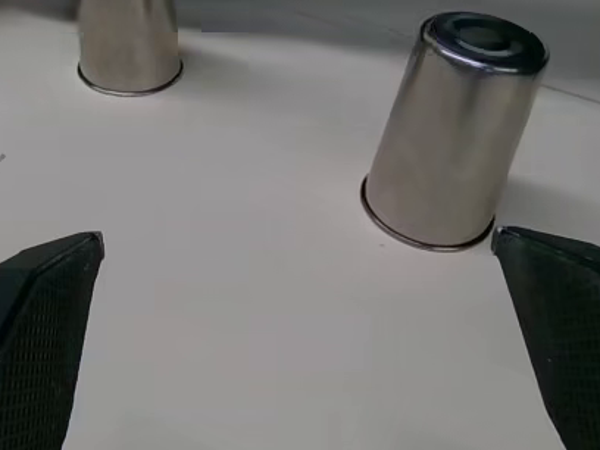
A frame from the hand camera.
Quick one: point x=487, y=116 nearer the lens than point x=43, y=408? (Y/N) N
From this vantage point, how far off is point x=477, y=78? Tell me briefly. About 198 millimeters from the camera.
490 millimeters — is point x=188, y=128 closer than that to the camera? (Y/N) Y
